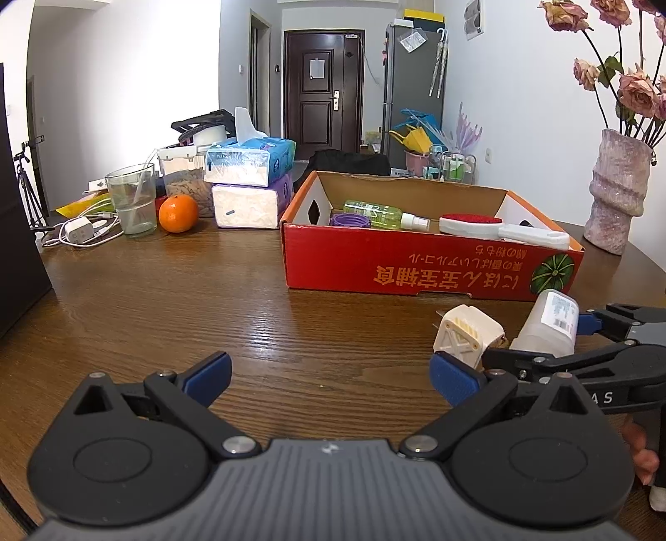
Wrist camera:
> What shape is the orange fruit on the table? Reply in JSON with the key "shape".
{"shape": "round"}
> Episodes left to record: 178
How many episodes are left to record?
178 episodes
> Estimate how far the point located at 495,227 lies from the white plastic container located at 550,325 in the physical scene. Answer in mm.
196 mm
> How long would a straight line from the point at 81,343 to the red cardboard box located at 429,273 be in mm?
The distance is about 351 mm.
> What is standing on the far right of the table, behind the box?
A vase of pink flowers
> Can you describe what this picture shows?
A black gripper with blue pads reaches over a brown wooden table holding household items, with a second gripper at the right and a dark door at the far end of the room.
